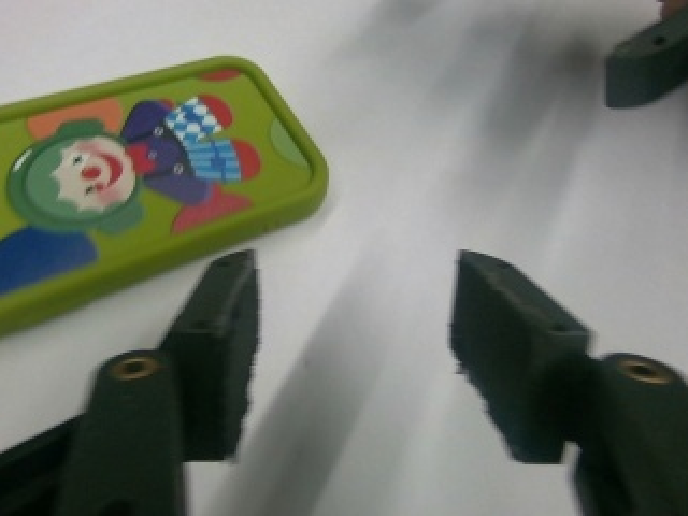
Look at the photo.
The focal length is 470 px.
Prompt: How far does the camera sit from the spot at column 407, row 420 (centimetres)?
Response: ~13.7 cm

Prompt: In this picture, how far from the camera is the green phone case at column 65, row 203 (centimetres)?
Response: ~13.6 cm

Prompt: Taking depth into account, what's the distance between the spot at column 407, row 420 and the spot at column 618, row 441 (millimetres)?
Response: ~81 mm

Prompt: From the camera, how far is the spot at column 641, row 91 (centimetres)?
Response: ~13.4 cm

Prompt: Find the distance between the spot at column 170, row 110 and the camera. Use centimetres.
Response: ~16.2 cm

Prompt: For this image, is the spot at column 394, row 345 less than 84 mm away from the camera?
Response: nope

